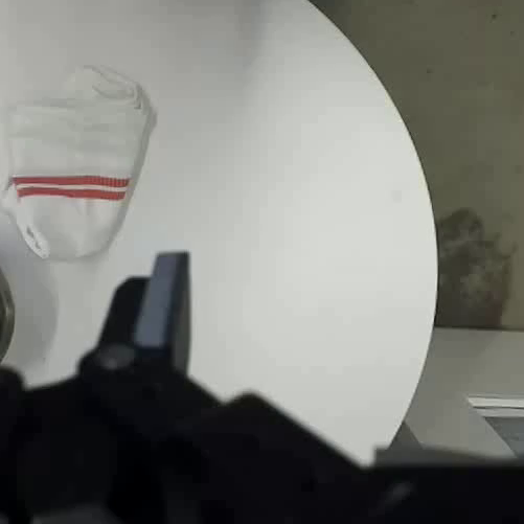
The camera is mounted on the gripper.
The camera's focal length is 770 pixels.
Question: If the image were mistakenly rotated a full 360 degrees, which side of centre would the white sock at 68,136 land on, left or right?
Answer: Left

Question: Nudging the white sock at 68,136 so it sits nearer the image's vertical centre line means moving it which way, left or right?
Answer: Right

